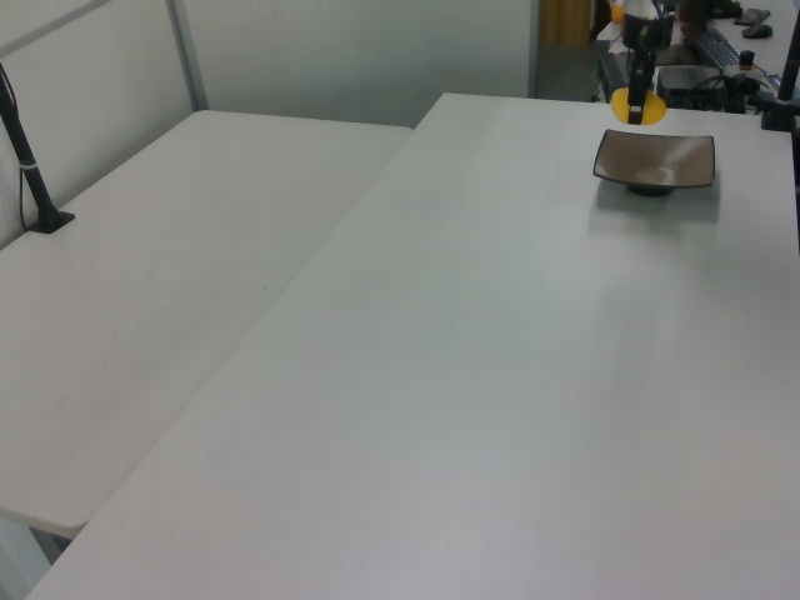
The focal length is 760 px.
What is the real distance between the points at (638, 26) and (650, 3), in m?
0.043
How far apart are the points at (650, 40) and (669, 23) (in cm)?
3.7
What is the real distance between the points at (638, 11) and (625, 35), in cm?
5.3
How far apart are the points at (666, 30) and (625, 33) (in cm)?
6.3
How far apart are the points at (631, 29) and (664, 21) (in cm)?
4.9
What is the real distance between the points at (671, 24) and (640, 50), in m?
0.059
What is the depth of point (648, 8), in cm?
116.4
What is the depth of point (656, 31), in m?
1.191
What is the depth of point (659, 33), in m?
1.192
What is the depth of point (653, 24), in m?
1.186
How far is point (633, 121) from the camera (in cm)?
128.5
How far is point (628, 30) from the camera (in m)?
1.214
